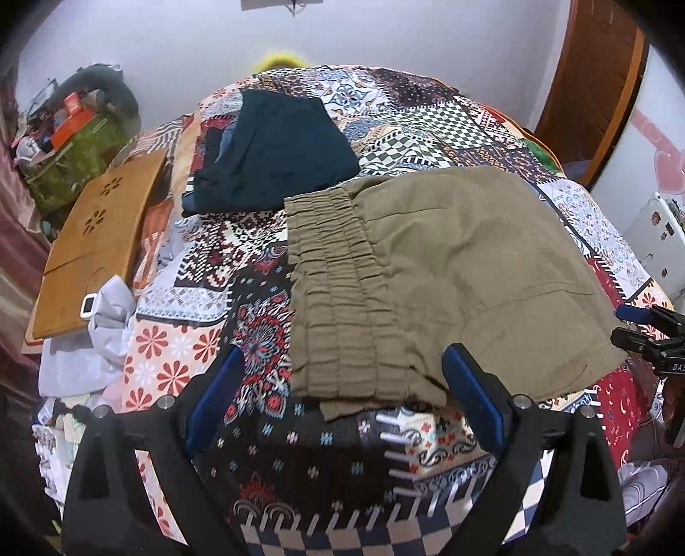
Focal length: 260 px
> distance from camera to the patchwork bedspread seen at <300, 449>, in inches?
4.5 inches.
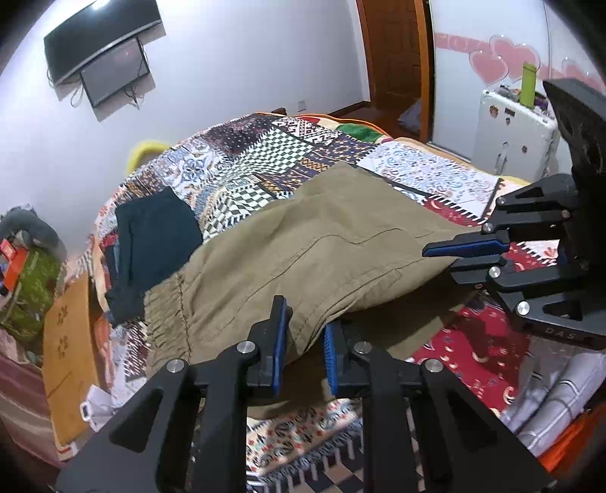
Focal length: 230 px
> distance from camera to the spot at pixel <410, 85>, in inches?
62.5 inches.
